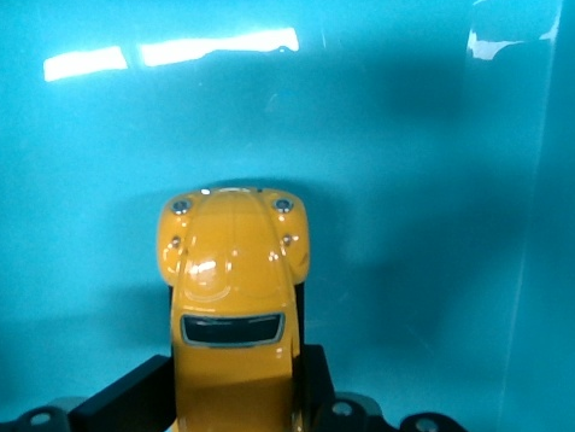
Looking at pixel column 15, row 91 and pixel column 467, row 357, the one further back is pixel column 467, row 357.
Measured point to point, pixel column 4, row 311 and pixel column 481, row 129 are 206 mm apart.
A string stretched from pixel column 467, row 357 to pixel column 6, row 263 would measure 196 mm.
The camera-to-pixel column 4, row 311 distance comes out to 193 mm.
